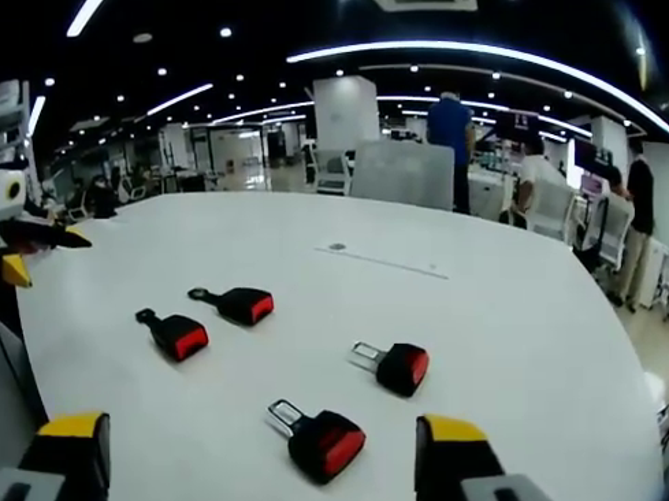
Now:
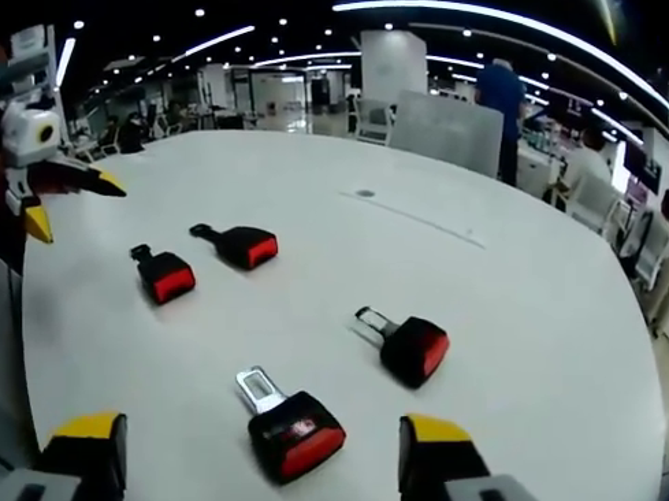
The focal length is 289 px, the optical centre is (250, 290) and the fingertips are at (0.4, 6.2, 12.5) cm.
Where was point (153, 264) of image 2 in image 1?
[165, 326]
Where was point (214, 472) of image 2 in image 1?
[264, 486]
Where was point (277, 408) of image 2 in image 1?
[308, 425]
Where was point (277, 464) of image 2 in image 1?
[317, 467]
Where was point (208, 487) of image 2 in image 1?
[262, 498]
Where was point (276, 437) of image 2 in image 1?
[313, 445]
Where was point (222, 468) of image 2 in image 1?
[270, 481]
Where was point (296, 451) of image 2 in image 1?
[332, 452]
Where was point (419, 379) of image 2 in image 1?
[411, 389]
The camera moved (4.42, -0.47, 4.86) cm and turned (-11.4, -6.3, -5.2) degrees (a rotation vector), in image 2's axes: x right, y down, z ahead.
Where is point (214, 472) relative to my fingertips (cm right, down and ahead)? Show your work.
Same point in image 1: (264, 486)
Lens distortion: too large to triangulate
Depth ≈ 15.8 cm
Right of the camera ≈ -2.4 cm
Down from the camera ≈ 11.7 cm
Offset = (right, down, depth) − fingertips = (-2.4, 11.7, 15.8) − (0.4, 6.2, 12.5) = (-2.8, 5.5, 3.3) cm
Between the fingers? no
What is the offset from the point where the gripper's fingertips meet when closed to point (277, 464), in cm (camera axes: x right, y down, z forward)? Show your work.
Same point in image 1: (317, 467)
Lens distortion: too large to triangulate
Depth ≈ 14.2 cm
Right of the camera ≈ 1.5 cm
Down from the camera ≈ 9.9 cm
Offset = (right, down, depth) − fingertips = (1.5, 9.9, 14.2) − (0.4, 6.2, 12.5) = (1.1, 3.7, 1.7) cm
Between the fingers? no
